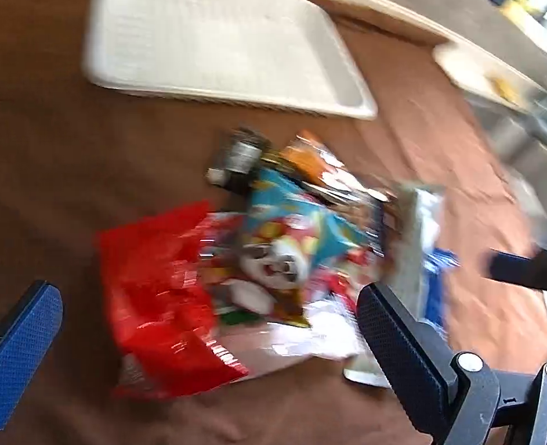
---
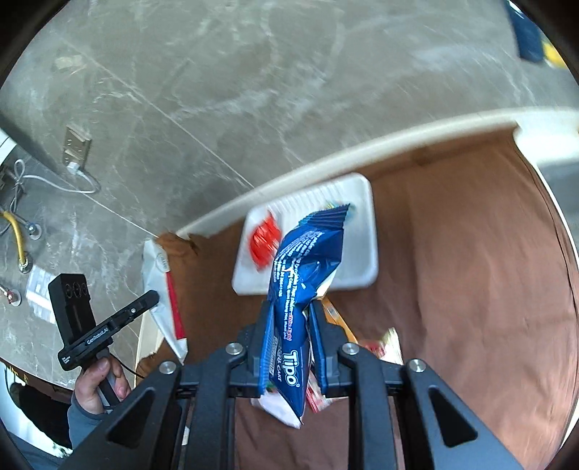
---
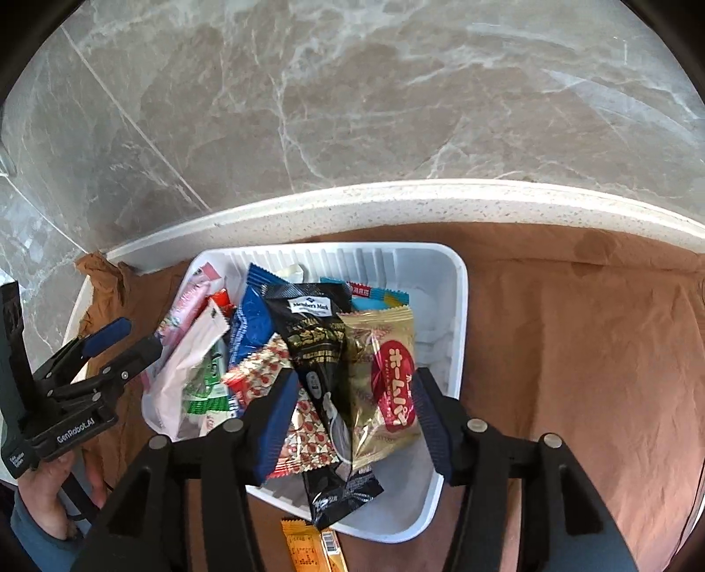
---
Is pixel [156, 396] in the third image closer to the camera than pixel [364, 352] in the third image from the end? yes
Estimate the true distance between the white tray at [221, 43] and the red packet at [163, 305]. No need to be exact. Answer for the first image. 11 inches
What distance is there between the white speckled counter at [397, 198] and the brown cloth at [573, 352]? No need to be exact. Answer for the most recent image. 7 inches
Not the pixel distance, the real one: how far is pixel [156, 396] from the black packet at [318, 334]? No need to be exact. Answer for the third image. 5 inches
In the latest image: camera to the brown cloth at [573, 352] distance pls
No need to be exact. 6 inches
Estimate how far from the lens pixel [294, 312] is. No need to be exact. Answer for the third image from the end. 8 inches
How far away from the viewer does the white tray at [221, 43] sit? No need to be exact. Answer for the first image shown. 13 inches
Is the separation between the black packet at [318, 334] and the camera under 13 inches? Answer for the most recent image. yes
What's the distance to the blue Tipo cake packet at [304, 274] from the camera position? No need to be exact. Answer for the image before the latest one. 5 inches
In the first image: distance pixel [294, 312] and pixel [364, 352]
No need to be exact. 4 inches
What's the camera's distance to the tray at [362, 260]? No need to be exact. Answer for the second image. 13 inches
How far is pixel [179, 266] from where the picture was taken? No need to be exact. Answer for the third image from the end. 7 inches
